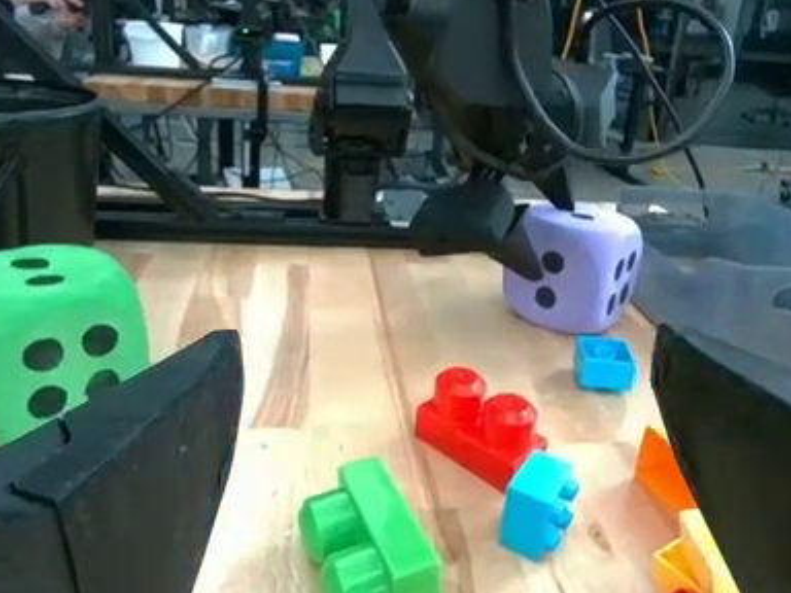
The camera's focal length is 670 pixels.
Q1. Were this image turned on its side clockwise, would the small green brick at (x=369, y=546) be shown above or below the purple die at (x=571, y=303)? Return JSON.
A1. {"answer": "above"}

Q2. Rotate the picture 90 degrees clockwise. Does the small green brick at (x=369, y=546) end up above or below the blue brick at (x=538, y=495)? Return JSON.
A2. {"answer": "above"}

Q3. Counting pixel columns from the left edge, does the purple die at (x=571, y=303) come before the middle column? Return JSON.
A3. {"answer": "no"}

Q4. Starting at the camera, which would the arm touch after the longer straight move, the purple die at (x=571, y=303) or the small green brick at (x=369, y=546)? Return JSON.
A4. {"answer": "the purple die"}

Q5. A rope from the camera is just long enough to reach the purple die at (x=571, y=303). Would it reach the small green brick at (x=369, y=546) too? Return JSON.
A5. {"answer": "yes"}

